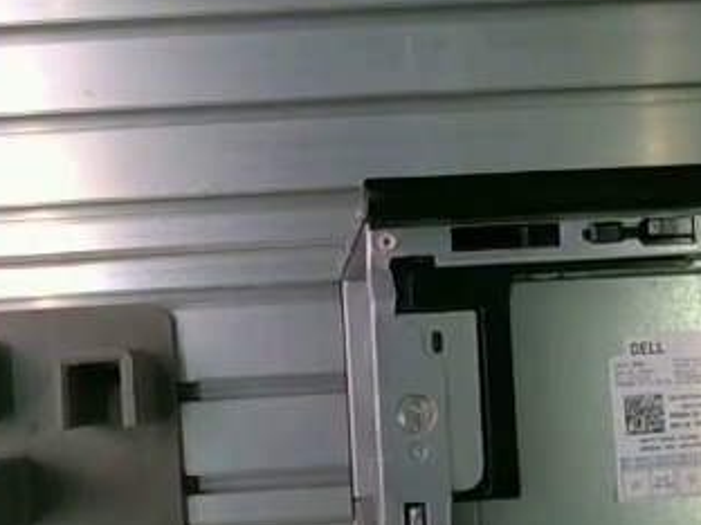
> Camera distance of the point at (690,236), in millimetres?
223 millimetres
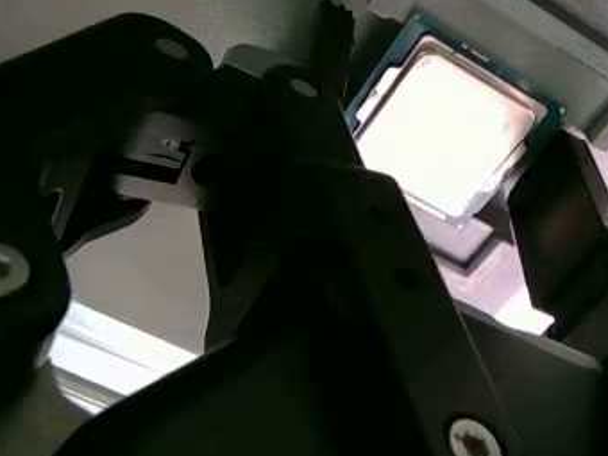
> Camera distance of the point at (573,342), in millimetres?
114 millimetres
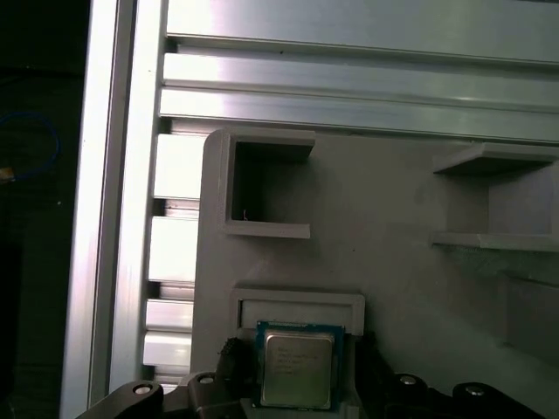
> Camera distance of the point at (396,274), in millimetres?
162 millimetres
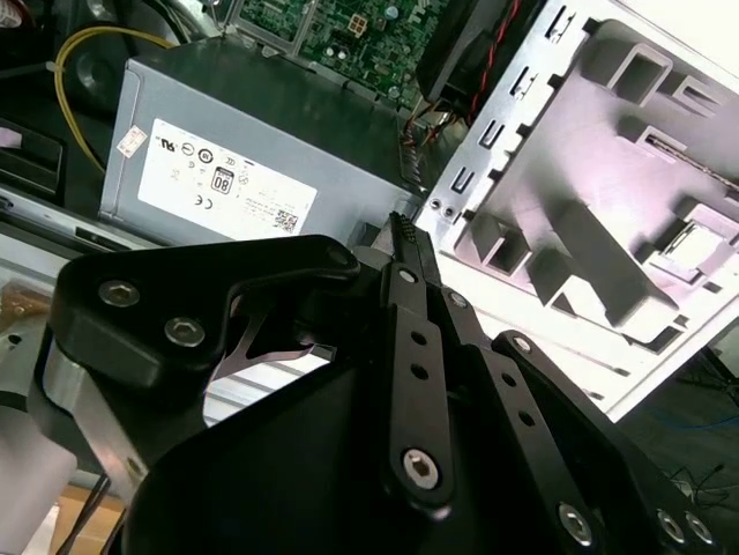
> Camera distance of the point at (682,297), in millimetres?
422 millimetres
